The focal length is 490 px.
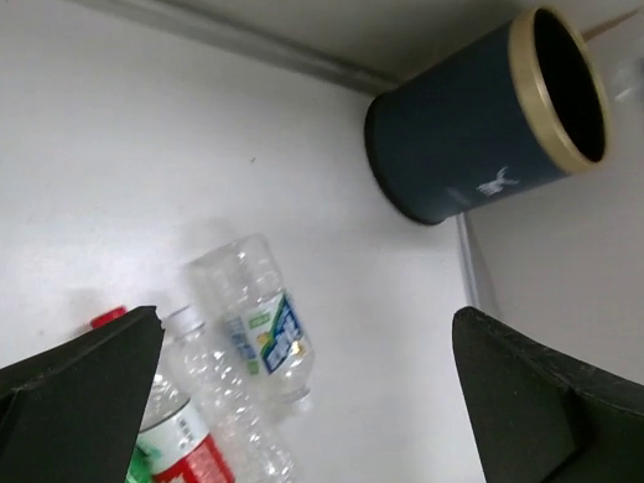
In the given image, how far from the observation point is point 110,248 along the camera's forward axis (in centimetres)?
46.4

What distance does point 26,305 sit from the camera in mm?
406

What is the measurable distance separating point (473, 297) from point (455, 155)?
301 mm

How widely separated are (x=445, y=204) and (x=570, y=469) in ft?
2.181

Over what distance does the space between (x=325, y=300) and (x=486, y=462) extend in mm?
503

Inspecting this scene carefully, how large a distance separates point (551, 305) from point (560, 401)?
809 millimetres

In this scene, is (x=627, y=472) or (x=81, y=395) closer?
(x=627, y=472)

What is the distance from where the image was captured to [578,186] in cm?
78.4

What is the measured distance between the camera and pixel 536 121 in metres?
0.565

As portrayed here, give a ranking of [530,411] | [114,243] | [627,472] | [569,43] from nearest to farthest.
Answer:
[627,472], [530,411], [114,243], [569,43]

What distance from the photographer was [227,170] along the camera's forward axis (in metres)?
0.571

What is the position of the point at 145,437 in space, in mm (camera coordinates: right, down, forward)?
(-147, 163, 394)

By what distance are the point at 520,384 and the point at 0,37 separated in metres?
0.529

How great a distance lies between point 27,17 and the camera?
467 mm

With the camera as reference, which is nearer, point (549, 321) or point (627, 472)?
point (627, 472)

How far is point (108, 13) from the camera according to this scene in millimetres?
522

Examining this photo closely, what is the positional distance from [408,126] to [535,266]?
13.72 inches

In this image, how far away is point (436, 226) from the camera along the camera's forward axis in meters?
0.815

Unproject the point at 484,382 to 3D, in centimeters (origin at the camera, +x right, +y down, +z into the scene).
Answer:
(4.1, 3.5, 11.9)

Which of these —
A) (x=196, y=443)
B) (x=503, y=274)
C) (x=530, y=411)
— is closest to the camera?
(x=530, y=411)

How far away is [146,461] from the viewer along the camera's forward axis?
39.9 cm

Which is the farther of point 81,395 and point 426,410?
point 426,410

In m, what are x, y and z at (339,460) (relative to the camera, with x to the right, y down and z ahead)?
(0.022, 0.265, 0.575)
